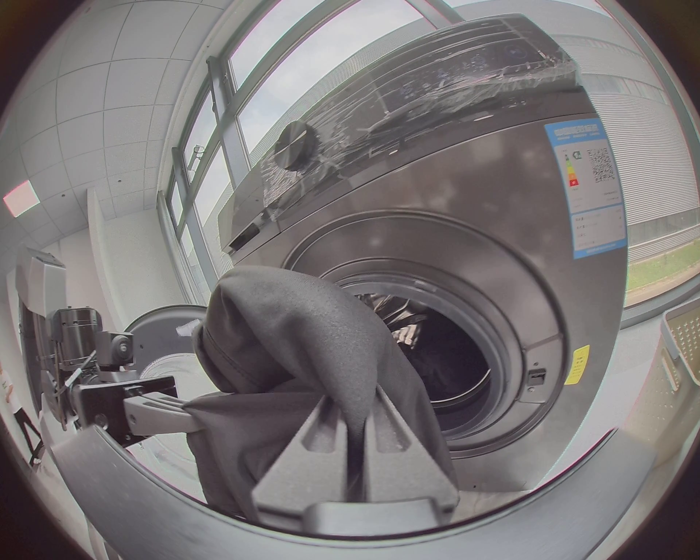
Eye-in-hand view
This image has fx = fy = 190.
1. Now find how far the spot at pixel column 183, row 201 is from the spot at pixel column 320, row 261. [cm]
About 308.4 cm apart.
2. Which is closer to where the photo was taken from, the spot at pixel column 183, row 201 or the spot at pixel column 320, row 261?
Pretty sure it's the spot at pixel column 320, row 261.
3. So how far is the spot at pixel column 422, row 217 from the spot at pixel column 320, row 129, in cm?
I get 14.4 cm.
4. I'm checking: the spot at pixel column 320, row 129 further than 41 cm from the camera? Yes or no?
no
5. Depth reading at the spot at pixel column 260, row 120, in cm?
The depth is 101.9 cm.
